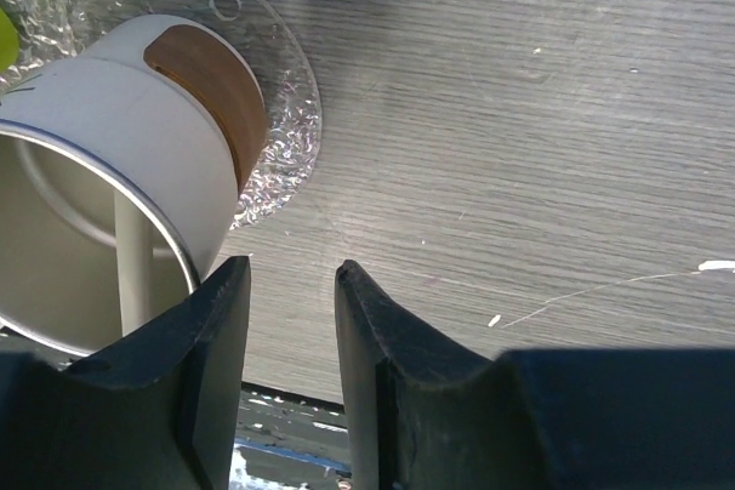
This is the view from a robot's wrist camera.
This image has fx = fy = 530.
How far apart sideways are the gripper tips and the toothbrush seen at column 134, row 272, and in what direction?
Left: 1.7 in
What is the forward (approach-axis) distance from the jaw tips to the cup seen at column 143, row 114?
0.4 in
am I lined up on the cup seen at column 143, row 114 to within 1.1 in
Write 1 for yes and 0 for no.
0
